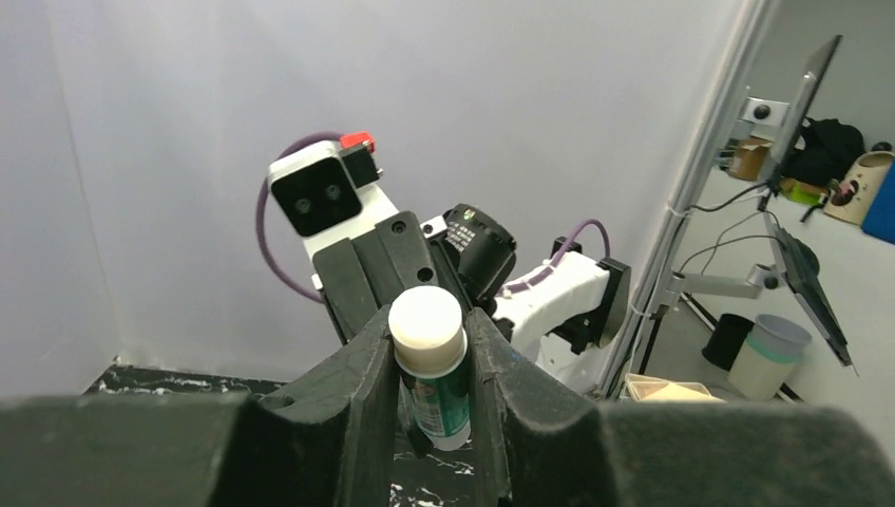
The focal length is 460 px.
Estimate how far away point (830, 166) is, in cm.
244.9
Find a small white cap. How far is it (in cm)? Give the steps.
Location: (423, 314)
Edge pixels: (422, 286), (429, 374)
Size in pixels = √((429 - 422)² + (374 - 286)²) = 88 px
Physical size ≈ 2.2 cm
Depth = focal length · physical size / size in pixels = 460 · 2.2 / 88 = 11.5 cm
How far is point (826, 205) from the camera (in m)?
2.386
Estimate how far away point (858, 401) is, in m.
2.067
